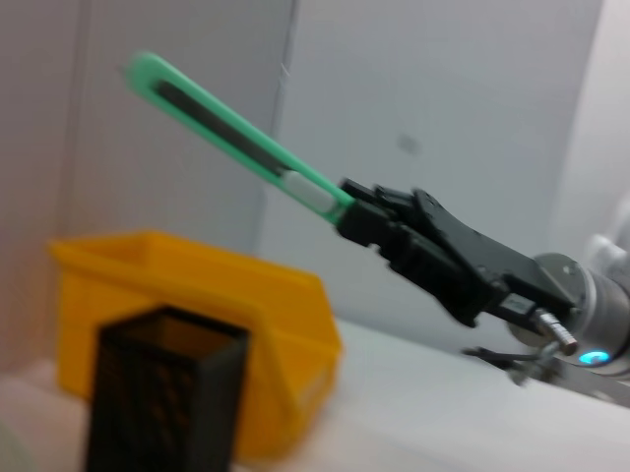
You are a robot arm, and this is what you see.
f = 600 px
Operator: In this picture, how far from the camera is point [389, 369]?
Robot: 70.7 centimetres
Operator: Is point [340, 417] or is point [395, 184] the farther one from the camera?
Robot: point [395, 184]
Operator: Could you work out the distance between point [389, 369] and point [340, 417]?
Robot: 16.4 centimetres
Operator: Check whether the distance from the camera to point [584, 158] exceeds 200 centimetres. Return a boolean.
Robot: true
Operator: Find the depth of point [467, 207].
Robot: 82.7 centimetres
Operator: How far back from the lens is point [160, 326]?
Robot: 40.9 centimetres
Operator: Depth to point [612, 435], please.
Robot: 64.0 centimetres
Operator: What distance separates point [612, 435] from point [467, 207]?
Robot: 32.9 centimetres
